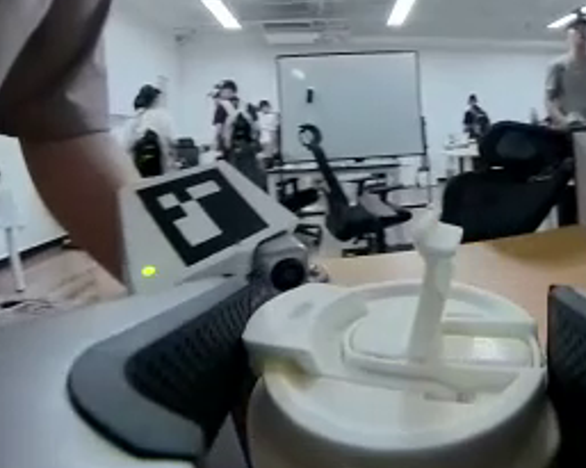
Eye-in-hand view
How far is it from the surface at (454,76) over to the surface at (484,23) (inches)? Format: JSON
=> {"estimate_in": 43.4}
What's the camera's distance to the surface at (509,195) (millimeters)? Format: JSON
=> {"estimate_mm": 825}
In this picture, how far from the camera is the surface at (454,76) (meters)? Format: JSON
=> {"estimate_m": 4.489}
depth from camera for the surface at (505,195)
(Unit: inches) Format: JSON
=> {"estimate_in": 32.6}
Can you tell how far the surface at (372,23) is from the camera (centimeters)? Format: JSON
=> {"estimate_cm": 461.9}
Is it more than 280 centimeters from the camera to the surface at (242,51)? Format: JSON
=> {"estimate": true}
